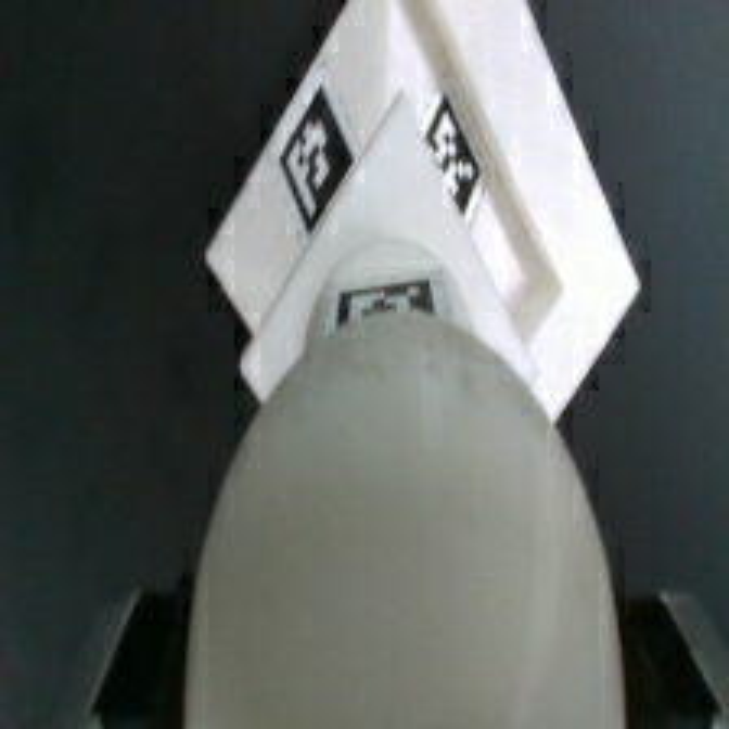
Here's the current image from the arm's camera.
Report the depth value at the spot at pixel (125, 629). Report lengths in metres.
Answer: 0.082 metres
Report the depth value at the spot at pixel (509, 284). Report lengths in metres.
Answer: 0.187 metres
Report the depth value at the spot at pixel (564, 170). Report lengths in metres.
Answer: 0.165 metres
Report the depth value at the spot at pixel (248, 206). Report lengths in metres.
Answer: 0.175 metres
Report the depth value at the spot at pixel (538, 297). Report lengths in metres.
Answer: 0.180 metres
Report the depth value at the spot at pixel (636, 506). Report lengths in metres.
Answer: 0.226 metres
